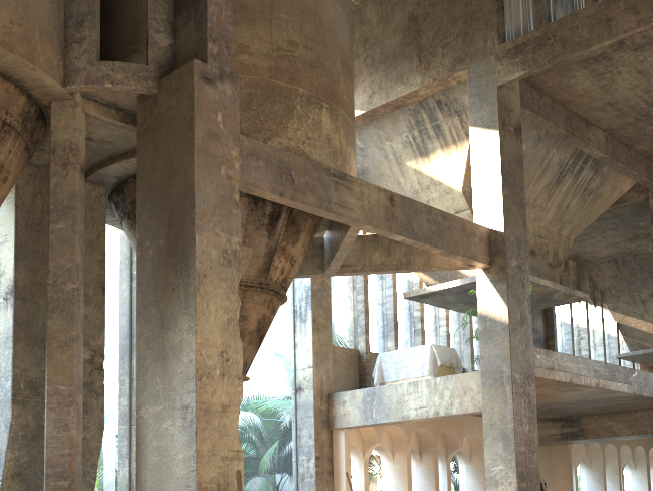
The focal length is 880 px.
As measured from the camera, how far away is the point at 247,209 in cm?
1241

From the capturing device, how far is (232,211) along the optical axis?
979cm

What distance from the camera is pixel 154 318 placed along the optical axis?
9601 millimetres

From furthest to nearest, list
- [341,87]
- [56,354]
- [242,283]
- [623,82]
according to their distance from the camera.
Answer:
[623,82] → [341,87] → [242,283] → [56,354]

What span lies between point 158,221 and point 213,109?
1.35 m

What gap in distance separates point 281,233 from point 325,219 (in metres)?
1.89

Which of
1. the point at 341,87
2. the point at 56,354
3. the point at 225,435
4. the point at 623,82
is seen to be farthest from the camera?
the point at 623,82

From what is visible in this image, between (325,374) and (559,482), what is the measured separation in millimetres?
9294

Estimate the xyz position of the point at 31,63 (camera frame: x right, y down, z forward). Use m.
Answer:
(-3.05, -1.84, 9.68)

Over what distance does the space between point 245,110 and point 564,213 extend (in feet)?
33.7

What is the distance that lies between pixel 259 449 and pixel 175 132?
162 feet

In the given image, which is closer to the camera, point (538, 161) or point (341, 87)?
point (341, 87)

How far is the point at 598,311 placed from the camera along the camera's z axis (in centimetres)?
2681

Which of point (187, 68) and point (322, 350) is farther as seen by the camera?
point (322, 350)

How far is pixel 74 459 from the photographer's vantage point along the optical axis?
925 cm

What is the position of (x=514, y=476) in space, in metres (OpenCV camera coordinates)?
(3.03, 3.67, 13.76)

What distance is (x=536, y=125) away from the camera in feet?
59.2

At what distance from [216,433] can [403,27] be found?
35.5 ft

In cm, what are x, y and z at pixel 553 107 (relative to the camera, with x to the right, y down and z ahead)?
(432, -258, 1745)

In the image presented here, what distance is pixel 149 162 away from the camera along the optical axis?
1019 centimetres

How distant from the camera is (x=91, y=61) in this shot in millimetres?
10213

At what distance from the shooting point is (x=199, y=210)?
9456 millimetres

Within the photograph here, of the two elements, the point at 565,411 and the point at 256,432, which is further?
the point at 256,432
